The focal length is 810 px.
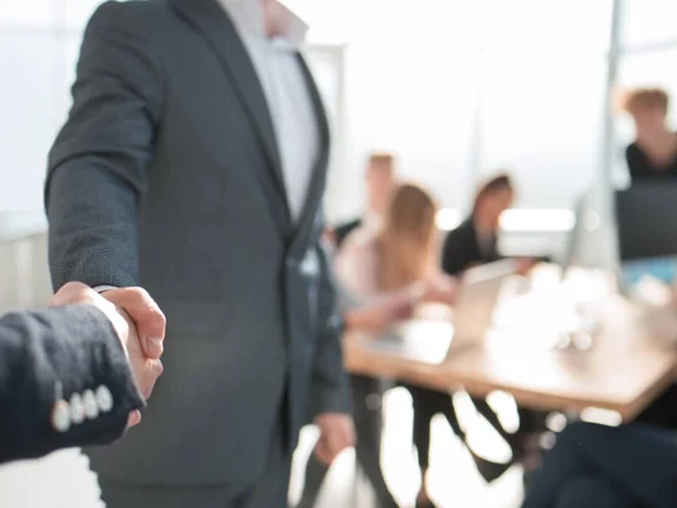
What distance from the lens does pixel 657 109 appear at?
358cm

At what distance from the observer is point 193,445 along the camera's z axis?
1073mm

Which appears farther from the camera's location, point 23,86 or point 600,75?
point 600,75

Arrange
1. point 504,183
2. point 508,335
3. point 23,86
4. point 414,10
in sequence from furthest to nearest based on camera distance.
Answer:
point 504,183 > point 414,10 > point 508,335 > point 23,86

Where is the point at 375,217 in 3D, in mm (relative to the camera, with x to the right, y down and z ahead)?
(162, -159, 3539)

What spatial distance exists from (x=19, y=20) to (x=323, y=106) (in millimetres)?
460

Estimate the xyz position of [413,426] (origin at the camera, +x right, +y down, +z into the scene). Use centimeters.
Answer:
(26, 60, 283)

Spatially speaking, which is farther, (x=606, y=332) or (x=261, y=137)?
(x=606, y=332)

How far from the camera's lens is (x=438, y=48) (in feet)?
18.2

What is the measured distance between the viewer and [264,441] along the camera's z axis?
114 centimetres

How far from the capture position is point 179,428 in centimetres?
106

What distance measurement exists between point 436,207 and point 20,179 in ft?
7.65

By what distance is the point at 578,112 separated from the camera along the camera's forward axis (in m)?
6.71

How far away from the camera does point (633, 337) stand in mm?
2649

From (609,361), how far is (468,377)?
0.49 m

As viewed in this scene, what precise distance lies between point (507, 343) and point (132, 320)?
1.94 m

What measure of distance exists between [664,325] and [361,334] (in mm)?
1019

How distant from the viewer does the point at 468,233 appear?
3.85 metres

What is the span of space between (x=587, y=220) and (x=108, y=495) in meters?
3.59

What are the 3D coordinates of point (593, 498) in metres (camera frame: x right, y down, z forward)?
(0.61, 0.59, 1.94)

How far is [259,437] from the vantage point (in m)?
1.13

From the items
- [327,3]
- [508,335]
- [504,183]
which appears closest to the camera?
[327,3]

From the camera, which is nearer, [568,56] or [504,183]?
[504,183]
